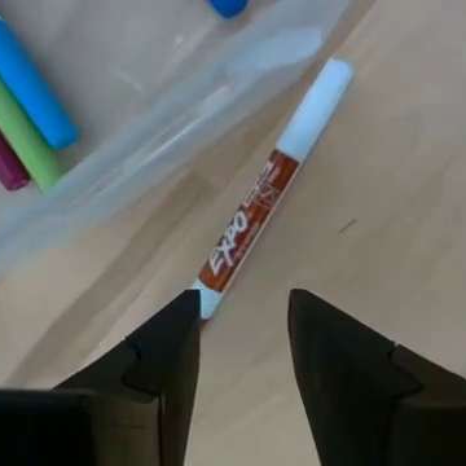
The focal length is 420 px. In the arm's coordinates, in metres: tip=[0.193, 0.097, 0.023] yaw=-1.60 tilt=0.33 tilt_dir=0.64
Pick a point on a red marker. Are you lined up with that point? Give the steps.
Red marker: pixel (260, 214)
Going straight down, the gripper lands at: (248, 284)
Error right in the picture: about 0.004 m
Error up in the picture: about 0.024 m
Picture right, in the arm's axes = (cos(yaw), sin(yaw)) = (cos(-1.60), sin(-1.60)) = (-0.029, -1.000)
Picture up, in the arm's axes = (-sin(yaw), cos(yaw)) = (1.000, -0.029)
Move = error right * picture right + error up * picture up = 0.004 * (-0.029, -1.000) + 0.024 * (1.000, -0.029) = (0.024, -0.005) m
New position = tip + move = (0.193, 0.097) + (0.024, -0.005) = (0.217, 0.092) m
Length of the move = sqrt(0.024^2 + (-0.005)^2) = 0.025 m
Lined up (within 0.02 m)? 0.025 >= 0.02, so no
